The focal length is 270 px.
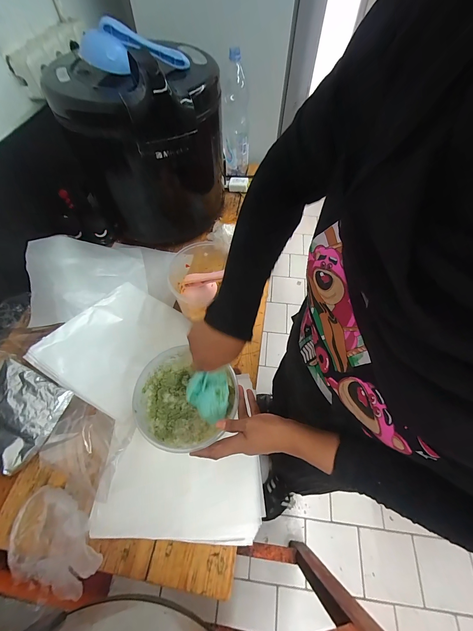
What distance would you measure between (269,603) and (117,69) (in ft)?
4.928

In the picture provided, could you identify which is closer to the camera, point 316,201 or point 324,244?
point 324,244

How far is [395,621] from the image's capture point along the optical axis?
85.8 centimetres

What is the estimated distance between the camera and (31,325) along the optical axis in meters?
0.571

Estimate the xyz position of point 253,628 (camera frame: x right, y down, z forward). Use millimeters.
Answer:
(51, 955, 814)

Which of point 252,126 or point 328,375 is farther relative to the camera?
point 252,126

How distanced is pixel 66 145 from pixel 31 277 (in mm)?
348

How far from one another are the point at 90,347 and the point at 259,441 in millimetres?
414

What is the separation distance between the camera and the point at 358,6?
1660 millimetres

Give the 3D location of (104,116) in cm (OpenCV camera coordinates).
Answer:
(-24.2, -36.6, 49.0)

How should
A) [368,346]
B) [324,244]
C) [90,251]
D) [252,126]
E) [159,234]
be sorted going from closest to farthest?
1. [368,346]
2. [324,244]
3. [90,251]
4. [159,234]
5. [252,126]

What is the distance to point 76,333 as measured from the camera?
57.0 cm

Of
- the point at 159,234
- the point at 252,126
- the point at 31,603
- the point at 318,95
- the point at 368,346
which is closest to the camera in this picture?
the point at 368,346

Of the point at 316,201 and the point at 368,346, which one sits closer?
the point at 368,346

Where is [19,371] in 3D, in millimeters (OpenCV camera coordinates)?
(-416, 108, 512)

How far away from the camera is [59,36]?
0.659m

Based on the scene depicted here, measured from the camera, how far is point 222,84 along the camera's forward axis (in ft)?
2.454

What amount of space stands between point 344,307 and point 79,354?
1.753 ft

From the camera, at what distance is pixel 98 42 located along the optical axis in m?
0.501

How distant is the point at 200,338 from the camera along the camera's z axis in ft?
1.208

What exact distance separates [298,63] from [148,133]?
59.2 centimetres

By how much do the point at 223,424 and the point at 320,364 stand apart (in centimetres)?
20.6

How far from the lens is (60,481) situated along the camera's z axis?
47.2cm
